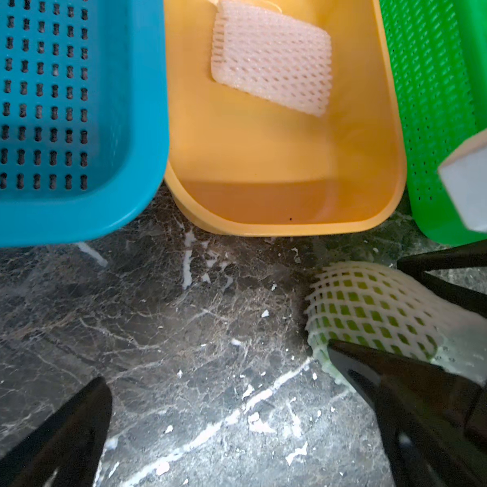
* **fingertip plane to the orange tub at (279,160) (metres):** 0.17
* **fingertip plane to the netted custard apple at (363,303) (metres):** 0.07
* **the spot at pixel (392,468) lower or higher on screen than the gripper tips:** lower
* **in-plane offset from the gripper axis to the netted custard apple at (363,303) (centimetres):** right: 8, down: 3
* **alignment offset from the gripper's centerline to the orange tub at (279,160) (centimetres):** right: 3, up: 4
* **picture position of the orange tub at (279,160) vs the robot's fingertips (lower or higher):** higher
